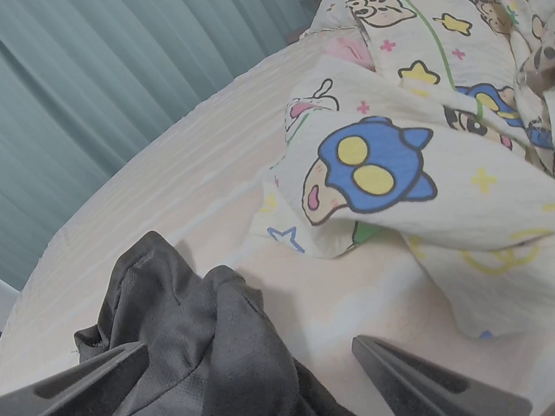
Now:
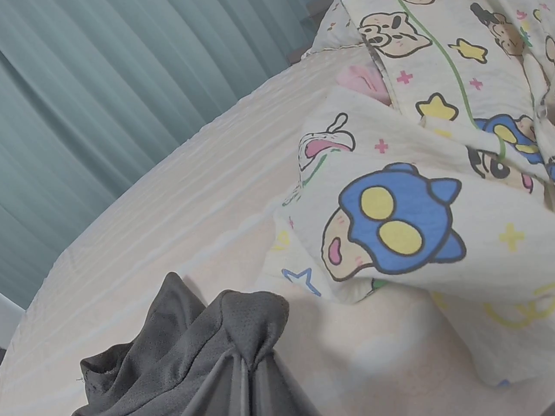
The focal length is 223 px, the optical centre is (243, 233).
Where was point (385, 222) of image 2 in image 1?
[359, 167]
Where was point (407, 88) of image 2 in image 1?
[389, 55]
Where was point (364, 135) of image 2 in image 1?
[347, 98]
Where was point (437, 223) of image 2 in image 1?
[408, 166]
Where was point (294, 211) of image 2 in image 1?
[279, 170]
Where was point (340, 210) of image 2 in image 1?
[319, 160]
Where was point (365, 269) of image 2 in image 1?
[340, 210]
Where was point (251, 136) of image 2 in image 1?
[245, 111]
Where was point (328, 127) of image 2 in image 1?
[314, 93]
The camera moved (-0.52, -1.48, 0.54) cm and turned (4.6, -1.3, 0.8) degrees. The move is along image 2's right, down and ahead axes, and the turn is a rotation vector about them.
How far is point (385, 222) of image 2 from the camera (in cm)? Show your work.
In image 1: (359, 167)
Lens distortion: too large to triangulate
Estimated depth ≈ 6.8 cm
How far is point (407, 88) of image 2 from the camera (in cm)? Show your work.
In image 1: (389, 55)
Lens distortion: too large to triangulate
Estimated depth ≈ 8.8 cm
